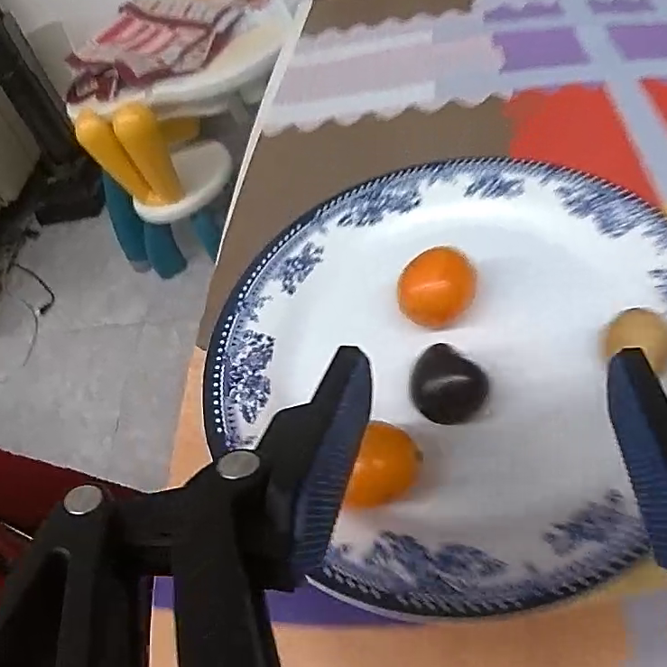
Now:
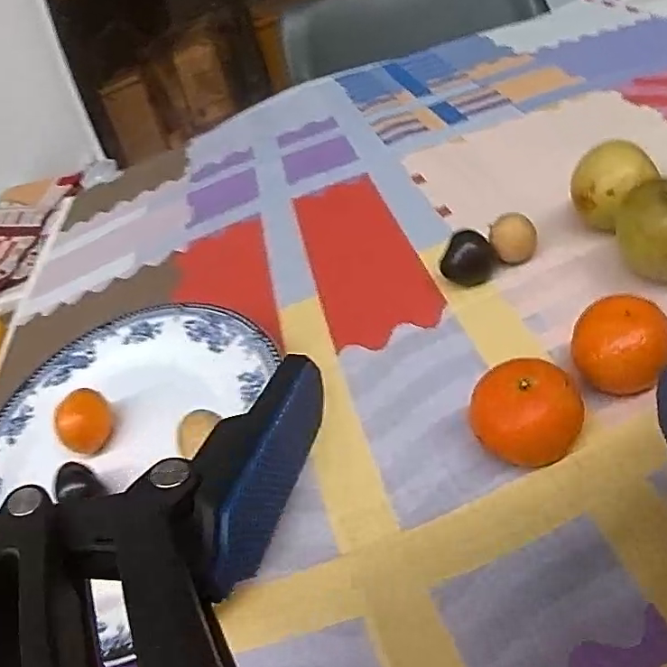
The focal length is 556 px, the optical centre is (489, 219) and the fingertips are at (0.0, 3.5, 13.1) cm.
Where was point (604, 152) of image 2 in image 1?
out of view
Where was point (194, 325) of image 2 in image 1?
[572, 195]
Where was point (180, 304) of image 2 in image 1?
[532, 163]
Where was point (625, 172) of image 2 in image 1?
out of view
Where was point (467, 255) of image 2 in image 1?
out of view
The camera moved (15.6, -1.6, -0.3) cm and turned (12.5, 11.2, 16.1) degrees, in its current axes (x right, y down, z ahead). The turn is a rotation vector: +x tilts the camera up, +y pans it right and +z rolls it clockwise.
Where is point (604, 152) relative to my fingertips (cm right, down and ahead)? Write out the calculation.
Same point in image 1: out of view, so can't triangulate
Depth by eye ≈ 28.7 cm
Right of the camera ≈ 6.0 cm
Down from the camera ≈ -3.6 cm
Offset = (right, down, depth) - fingertips = (6.0, -3.6, 28.7) - (0.0, 3.5, 13.1) = (6.0, -7.1, 15.6) cm
Is that point where the fingertips would close? no
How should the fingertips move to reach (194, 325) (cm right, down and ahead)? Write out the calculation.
Same point in image 1: (572, 195)
Lens distortion: too large to triangulate
Depth by eye ≈ 27.4 cm
Right of the camera ≈ -16.4 cm
Down from the camera ≈ 5.9 cm
Offset = (right, down, depth) - fingertips = (-16.4, 5.9, 27.4) - (0.0, 3.5, 13.1) = (-16.4, 2.4, 14.3) cm
Is that point where the fingertips would close? no
